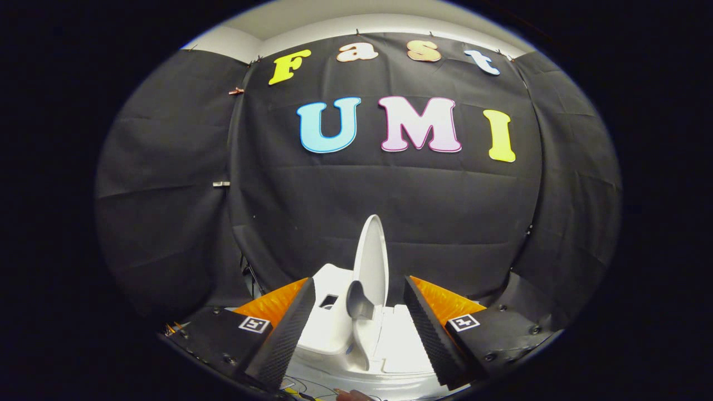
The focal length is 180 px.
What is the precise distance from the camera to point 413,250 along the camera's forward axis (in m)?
0.797

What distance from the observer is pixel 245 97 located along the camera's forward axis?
31.50 inches

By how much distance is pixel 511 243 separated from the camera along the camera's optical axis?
2.306 feet

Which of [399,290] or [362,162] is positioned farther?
[399,290]

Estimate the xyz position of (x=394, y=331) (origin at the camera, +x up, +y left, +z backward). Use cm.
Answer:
(-40.5, -9.6, -39.9)

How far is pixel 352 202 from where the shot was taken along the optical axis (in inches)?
31.76

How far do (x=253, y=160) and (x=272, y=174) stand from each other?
18.2 centimetres

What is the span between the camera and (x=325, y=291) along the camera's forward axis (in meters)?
0.437

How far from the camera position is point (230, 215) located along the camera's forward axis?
903 mm

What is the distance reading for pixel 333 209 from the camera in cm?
83.4

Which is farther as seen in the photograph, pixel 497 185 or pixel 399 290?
pixel 399 290

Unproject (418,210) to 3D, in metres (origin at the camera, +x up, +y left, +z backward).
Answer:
(-0.011, -0.246, -0.754)

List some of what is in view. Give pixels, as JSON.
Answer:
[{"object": "white toilet", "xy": [339, 328]}, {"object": "toilet lid", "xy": [371, 261]}]

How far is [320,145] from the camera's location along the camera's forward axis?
78.0 centimetres

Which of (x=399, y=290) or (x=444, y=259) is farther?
(x=399, y=290)

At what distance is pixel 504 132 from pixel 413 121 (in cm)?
48.2

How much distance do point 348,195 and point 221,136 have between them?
87.7 centimetres

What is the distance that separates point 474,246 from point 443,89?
2.888 feet
